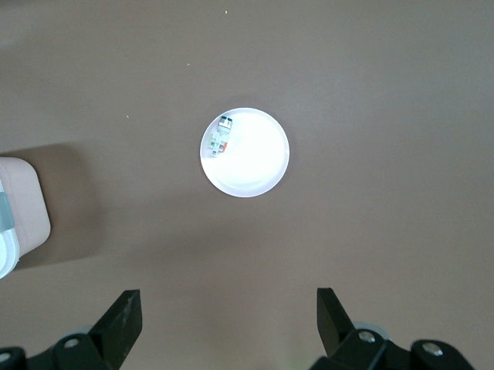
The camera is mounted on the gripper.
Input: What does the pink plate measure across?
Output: 18.5 centimeters.
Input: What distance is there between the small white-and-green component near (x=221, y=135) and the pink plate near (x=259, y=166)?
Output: 10.3 centimeters.
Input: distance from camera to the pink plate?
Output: 63.3 centimeters.
